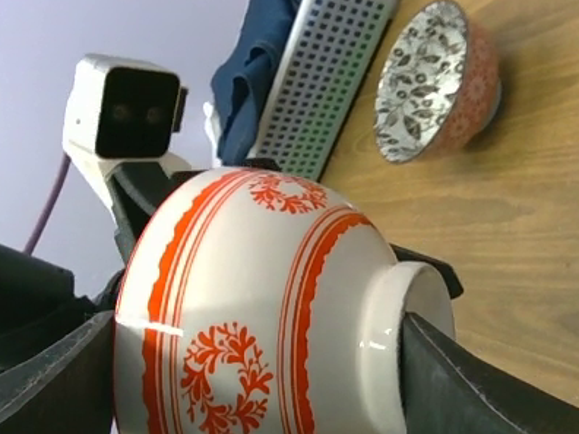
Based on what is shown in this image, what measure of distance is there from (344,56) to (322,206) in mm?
485

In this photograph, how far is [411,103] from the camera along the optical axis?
46.9cm

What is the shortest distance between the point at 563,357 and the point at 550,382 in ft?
0.056

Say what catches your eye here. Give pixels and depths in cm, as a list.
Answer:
- red-orange floral bowl (250, 364): 12.6 cm
- dark patterned bowl (437, 79): 46.0 cm

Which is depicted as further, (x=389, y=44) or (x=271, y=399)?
(x=389, y=44)

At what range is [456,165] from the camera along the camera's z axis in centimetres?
44.6

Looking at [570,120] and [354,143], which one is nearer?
[570,120]

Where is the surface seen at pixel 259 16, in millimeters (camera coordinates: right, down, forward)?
(-34, -223, 653)

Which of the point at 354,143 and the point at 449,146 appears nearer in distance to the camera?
the point at 449,146

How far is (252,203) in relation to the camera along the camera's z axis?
14.5 cm

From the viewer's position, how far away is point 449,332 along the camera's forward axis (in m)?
0.165

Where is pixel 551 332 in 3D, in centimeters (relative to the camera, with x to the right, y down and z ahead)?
(15.0, 6.6, 32.5)

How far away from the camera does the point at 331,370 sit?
130 millimetres

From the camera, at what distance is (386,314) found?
0.136 meters

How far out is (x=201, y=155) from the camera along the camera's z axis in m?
0.872

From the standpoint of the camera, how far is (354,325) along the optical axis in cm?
13.5

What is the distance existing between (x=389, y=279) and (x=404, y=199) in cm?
37.8

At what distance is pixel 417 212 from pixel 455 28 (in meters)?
0.148
